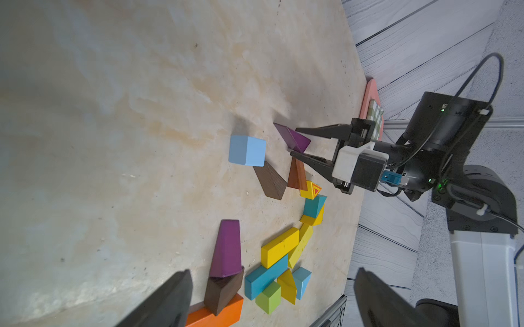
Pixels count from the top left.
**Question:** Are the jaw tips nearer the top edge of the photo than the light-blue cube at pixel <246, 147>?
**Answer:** no

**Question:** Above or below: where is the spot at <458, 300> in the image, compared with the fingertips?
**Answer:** below

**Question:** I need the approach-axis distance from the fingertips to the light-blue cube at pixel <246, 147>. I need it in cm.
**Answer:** 12.7 cm

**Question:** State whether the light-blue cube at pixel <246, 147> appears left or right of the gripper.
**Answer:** left

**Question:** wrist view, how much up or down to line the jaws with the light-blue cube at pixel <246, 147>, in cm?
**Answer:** up: 2.2 cm

